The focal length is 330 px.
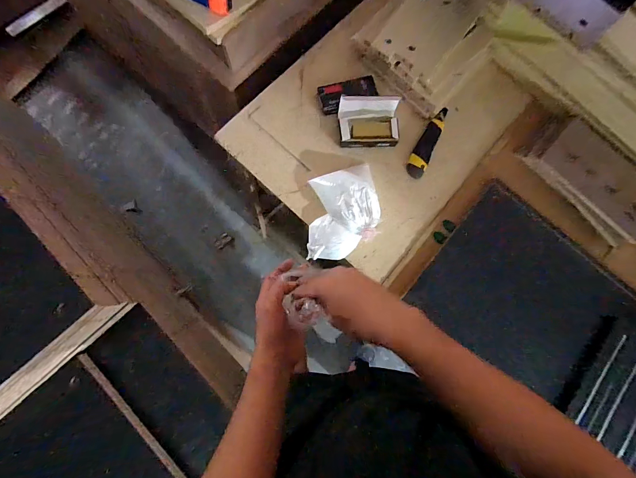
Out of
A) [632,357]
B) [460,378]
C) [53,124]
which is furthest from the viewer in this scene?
[53,124]

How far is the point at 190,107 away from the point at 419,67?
115.7 cm

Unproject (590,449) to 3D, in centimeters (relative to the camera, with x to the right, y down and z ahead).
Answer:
(25.6, 19.8, 30.7)

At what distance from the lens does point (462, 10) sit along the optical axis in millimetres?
663

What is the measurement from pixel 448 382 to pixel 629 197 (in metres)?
0.629

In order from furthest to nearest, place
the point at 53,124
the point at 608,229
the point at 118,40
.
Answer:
the point at 53,124 > the point at 118,40 > the point at 608,229

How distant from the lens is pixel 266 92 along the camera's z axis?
0.700 meters

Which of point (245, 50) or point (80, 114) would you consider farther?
point (80, 114)

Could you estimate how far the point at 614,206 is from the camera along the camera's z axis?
0.697 metres

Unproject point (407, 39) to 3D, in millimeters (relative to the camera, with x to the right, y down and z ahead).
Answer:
(176, -392, 641)

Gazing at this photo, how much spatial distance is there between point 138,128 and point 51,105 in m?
0.429

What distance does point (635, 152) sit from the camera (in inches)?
26.37

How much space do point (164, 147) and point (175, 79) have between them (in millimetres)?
295

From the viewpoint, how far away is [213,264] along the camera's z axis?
1.397 m

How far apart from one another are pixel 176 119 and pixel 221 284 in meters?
0.781

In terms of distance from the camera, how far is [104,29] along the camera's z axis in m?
1.348

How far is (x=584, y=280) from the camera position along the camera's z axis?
66.0 cm

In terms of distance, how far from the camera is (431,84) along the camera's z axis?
0.663 m

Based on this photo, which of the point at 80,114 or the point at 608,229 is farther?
the point at 80,114

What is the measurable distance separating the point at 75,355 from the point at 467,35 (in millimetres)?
992

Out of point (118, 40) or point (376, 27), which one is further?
point (118, 40)

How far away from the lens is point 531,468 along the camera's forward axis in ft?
1.033

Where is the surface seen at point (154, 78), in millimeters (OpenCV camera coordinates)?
(-726, -713, 1447)
